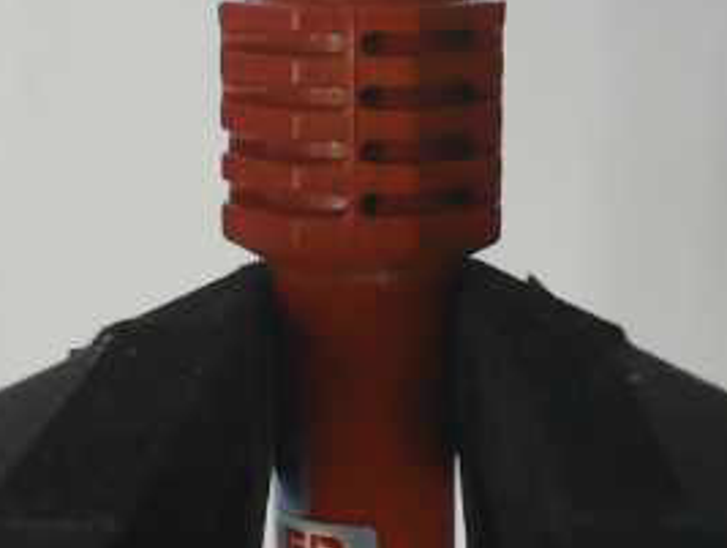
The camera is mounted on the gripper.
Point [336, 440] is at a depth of 15.3 cm.
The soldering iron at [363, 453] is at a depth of 15.3 cm.
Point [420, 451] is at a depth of 15.4 cm.
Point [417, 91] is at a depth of 14.6 cm.
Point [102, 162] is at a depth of 28.1 cm.
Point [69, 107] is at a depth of 27.7 cm.
